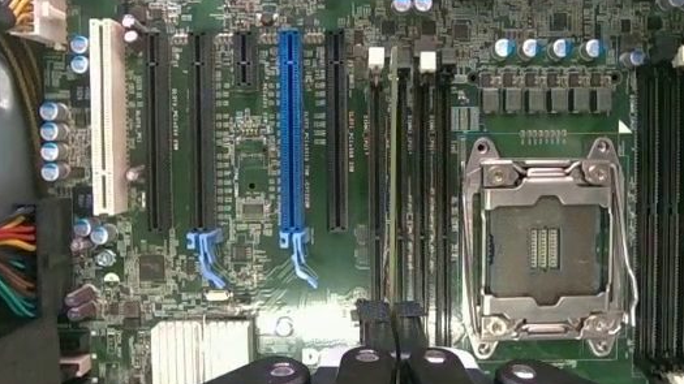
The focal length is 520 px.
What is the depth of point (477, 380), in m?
0.104
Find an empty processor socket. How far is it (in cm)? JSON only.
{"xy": [546, 249], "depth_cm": 23.5}
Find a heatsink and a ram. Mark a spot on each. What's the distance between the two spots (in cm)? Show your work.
Heatsink: at (202, 353), depth ≈ 23.1 cm
Ram: at (394, 190), depth ≈ 23.0 cm
Difference in the image plane ≈ 11.4 cm
Depth difference = 23.1 - 23.0 = 0.1 cm
Straight-line distance = sqrt(difference in the image plane^2 + depth difference^2) = sqrt(11.4^2 + 0.1^2) = 11.4 cm
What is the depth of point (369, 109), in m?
0.234
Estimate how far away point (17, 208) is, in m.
0.211
